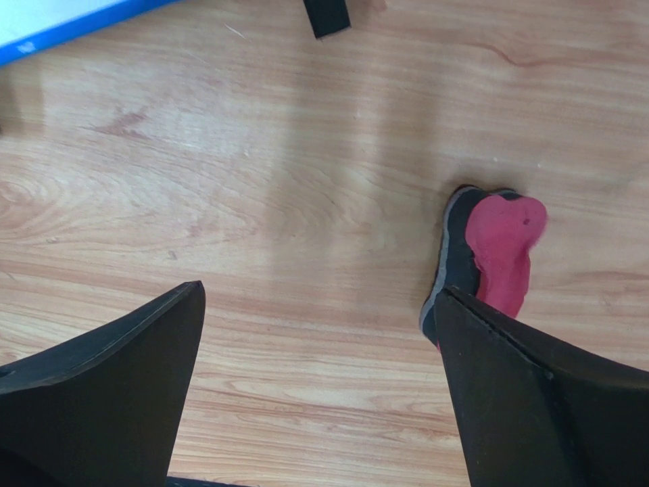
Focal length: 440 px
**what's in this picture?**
a light wood-grain surface with a small pinkish-red and black object partly hidden behind the right gripper finger, plus part of something blue and white at the top left and a black piece at the top edge.

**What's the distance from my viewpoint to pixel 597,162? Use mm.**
~184 mm

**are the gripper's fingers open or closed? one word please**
open

